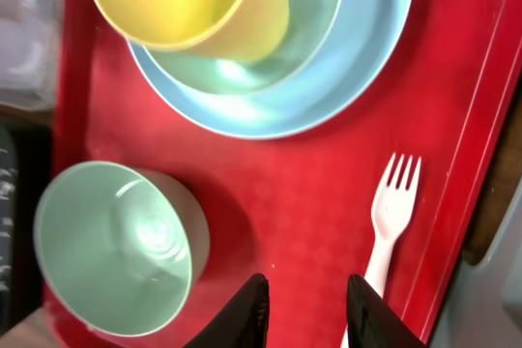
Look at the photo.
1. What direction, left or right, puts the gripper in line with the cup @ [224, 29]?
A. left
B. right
A
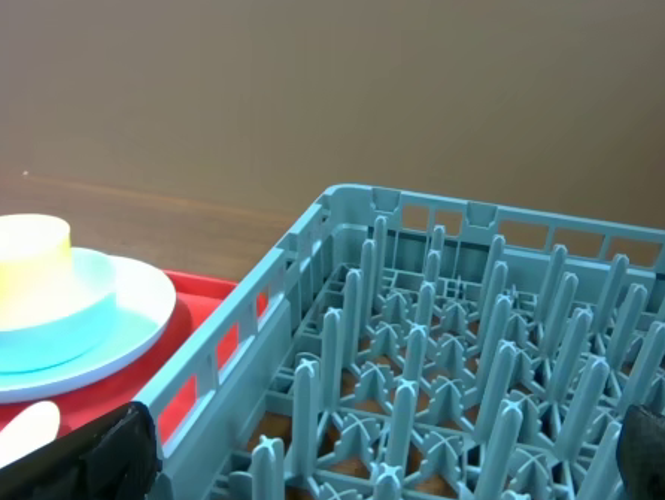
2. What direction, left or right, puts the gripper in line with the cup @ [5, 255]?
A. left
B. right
A
